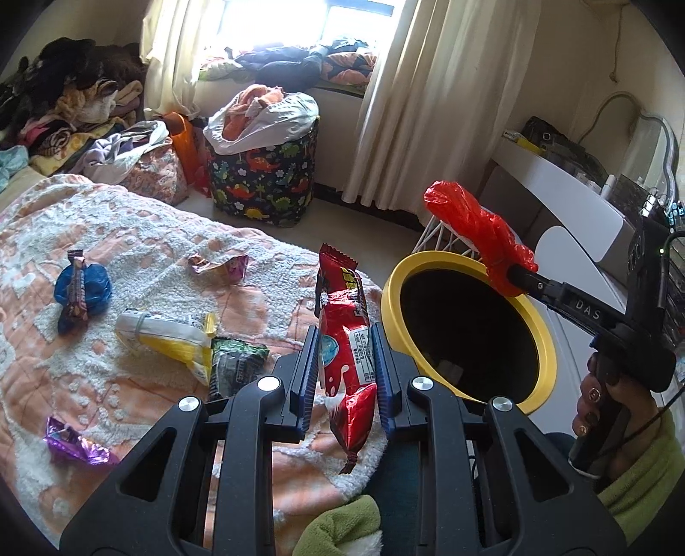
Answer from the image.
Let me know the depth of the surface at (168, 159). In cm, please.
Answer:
102.6 centimetres
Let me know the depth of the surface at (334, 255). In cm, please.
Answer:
13.7 centimetres
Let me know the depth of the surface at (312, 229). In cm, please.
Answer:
127.4 centimetres
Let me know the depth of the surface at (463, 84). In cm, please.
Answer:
88.2 centimetres
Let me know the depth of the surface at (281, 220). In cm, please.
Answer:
119.0 centimetres
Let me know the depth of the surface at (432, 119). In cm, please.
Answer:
103.3 centimetres
